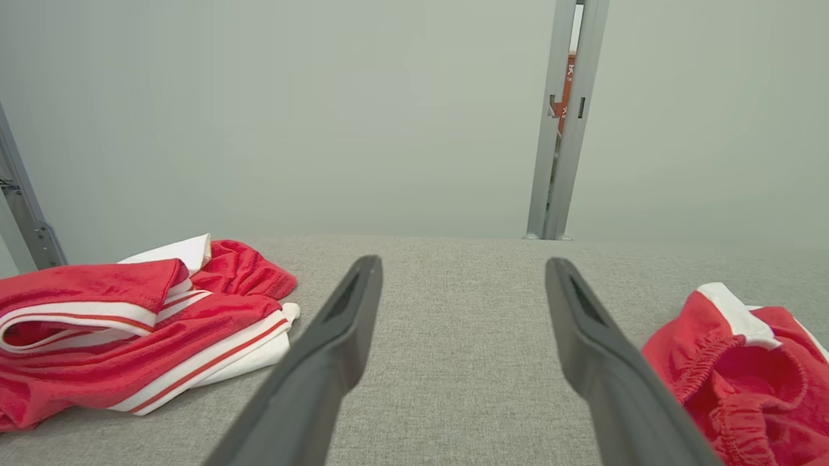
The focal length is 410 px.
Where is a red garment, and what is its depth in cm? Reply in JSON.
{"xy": [103, 335], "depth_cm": 24.2}
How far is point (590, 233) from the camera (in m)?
0.790
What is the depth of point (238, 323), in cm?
27.3
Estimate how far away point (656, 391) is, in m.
0.070
